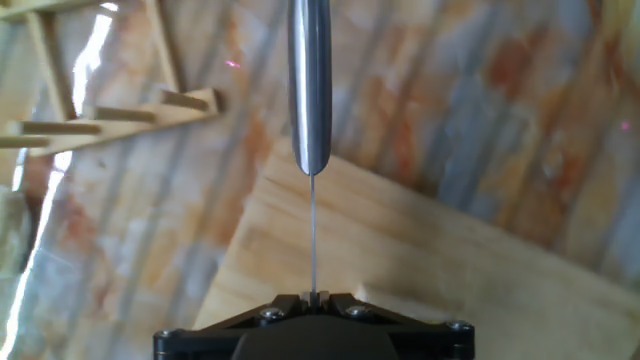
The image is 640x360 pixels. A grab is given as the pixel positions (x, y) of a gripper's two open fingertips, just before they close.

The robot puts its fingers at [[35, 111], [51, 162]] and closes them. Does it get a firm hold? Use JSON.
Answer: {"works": false, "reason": "off_balance"}

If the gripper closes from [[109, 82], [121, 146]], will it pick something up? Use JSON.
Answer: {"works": true}

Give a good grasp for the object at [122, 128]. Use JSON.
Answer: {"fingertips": [[105, 89], [123, 140]]}

